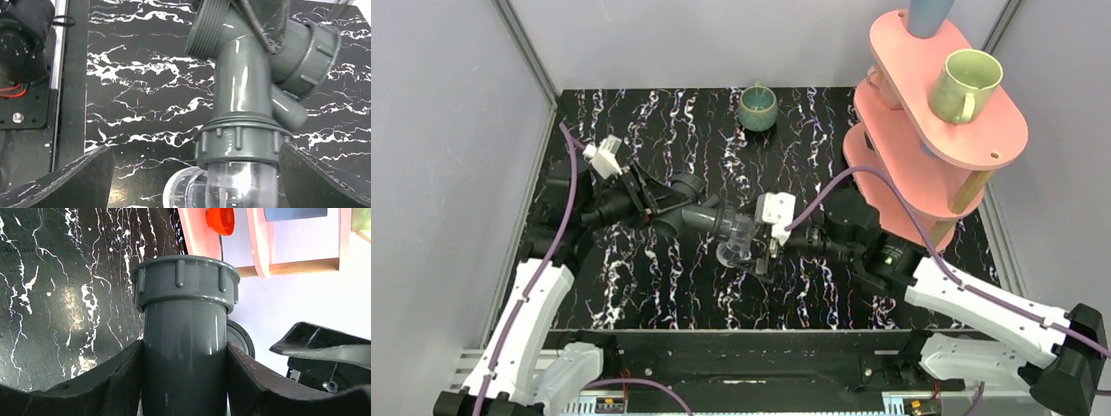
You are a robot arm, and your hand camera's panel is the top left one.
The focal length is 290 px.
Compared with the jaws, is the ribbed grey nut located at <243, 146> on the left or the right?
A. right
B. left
A. right
